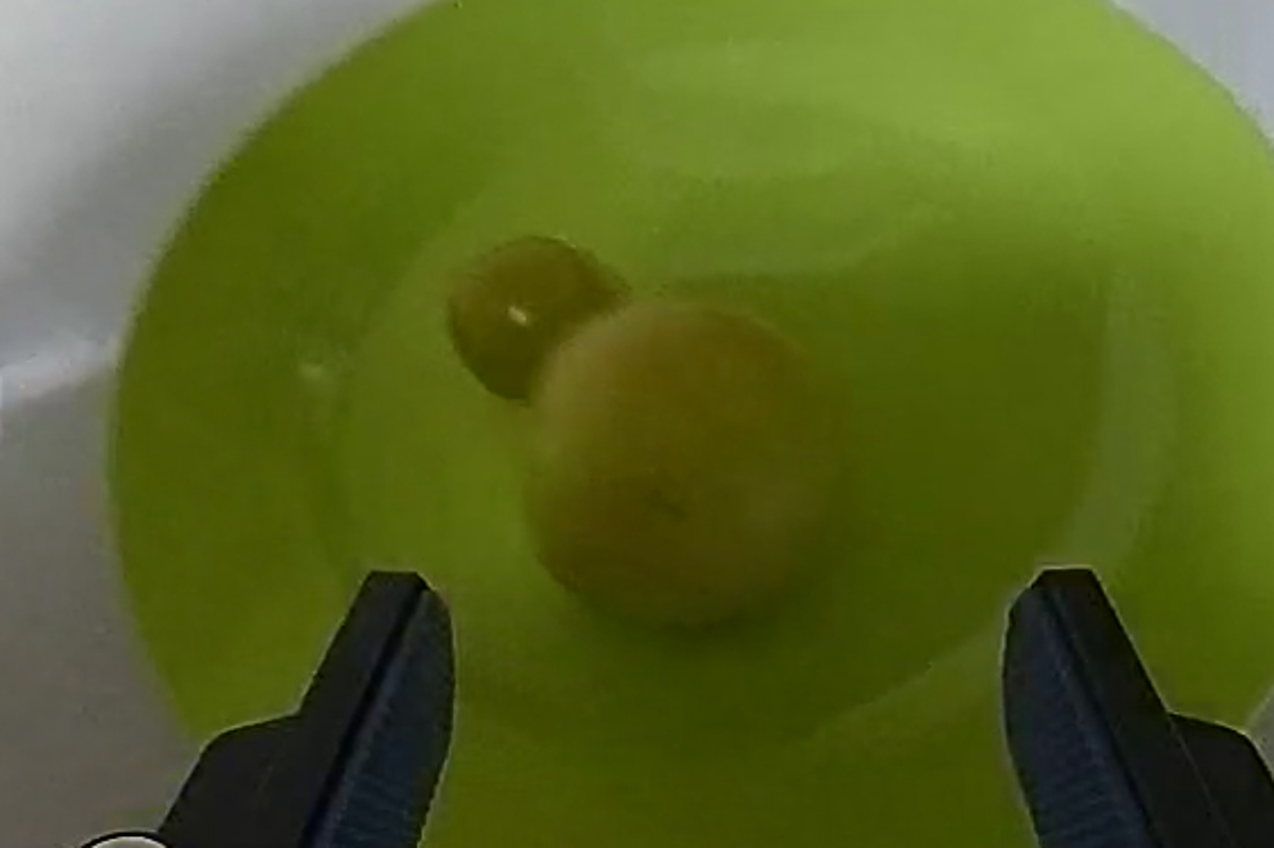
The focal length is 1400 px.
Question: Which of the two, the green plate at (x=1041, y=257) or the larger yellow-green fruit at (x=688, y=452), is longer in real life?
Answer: the green plate

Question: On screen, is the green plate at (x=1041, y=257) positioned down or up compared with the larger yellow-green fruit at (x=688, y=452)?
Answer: up

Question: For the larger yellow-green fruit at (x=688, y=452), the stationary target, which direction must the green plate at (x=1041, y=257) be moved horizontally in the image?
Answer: left

